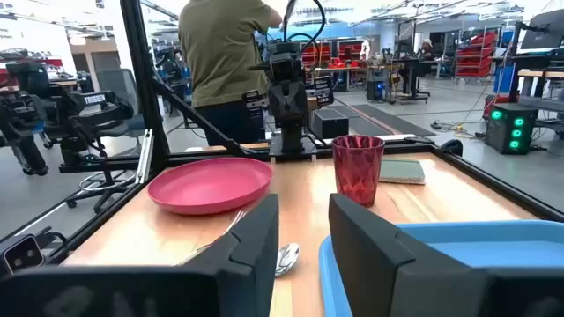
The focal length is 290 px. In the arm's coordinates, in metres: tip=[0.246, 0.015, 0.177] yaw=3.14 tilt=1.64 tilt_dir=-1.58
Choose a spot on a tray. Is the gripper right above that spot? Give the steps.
Tray: pixel (517, 243)
Spot straight below the gripper: below the image
Offset right in the image ≈ 0.281 m
Offset up in the image ≈ 0.214 m
Image right, in the arm's axes = (cos(yaw), sin(yaw)) = (cos(3.14), sin(3.14)) = (-1.000, 0.002)
Image up, in the arm's axes = (-sin(yaw), cos(yaw)) = (-0.002, -1.000)
Move = offset right * image right + offset up * image up = 0.281 * (-1.000, 0.002) + 0.214 * (-0.002, -1.000) = (-0.281, -0.213) m
New position = tip + move = (0.246, 0.015) + (-0.281, -0.213) = (-0.035, -0.198) m
Length of the move = sqrt((-0.281)^2 + (-0.213)^2) = 0.353 m
Lined up (within 0.02 m)? 0.353 >= 0.02, so no
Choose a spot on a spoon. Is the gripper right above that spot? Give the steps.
Spoon: pixel (288, 252)
Spot straight below the gripper: below the image
Offset right in the image ≈ -0.013 m
Offset up in the image ≈ 0.216 m
Image right, in the arm's axes = (cos(yaw), sin(yaw)) = (cos(3.14), sin(3.14)) = (-1.000, 0.002)
Image up, in the arm's axes = (-sin(yaw), cos(yaw)) = (-0.002, -1.000)
Move = offset right * image right + offset up * image up = -0.013 * (-1.000, 0.002) + 0.216 * (-0.002, -1.000) = (0.013, -0.216) m
New position = tip + move = (0.246, 0.015) + (0.013, -0.216) = (0.259, -0.201) m
Length of the move = sqrt(0.013^2 + (-0.216)^2) = 0.216 m
Lined up (within 0.02 m)? 0.216 >= 0.02, so no
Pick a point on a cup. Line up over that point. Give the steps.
Cup: pixel (351, 171)
Spot straight below the gripper: below the image
Offset right in the image ≈ 0.101 m
Offset up in the image ≈ 0.358 m
Image right, in the arm's axes = (cos(yaw), sin(yaw)) = (cos(3.14), sin(3.14)) = (-1.000, 0.002)
Image up, in the arm's axes = (-sin(yaw), cos(yaw)) = (-0.002, -1.000)
Move = offset right * image right + offset up * image up = 0.101 * (-1.000, 0.002) + 0.358 * (-0.002, -1.000) = (-0.102, -0.358) m
New position = tip + move = (0.246, 0.015) + (-0.102, -0.358) = (0.144, -0.343) m
Length of the move = sqrt((-0.102)^2 + (-0.358)^2) = 0.372 m
Lined up before the move (within 0.02 m)? 0.372 >= 0.02, so no
